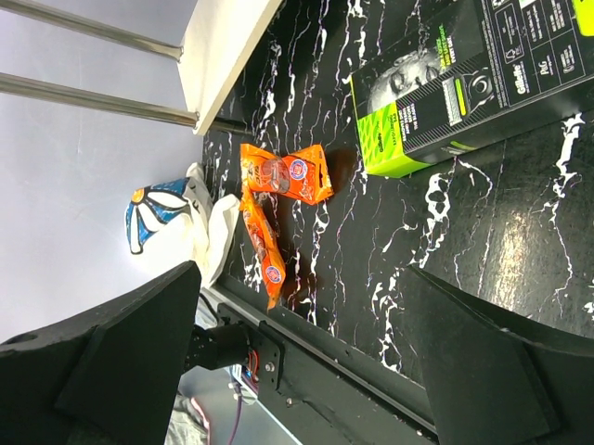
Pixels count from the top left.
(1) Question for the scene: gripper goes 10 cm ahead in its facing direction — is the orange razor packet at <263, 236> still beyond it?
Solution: Yes.
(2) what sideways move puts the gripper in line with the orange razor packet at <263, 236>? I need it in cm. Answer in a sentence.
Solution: I'd say 5.1 cm to the left.
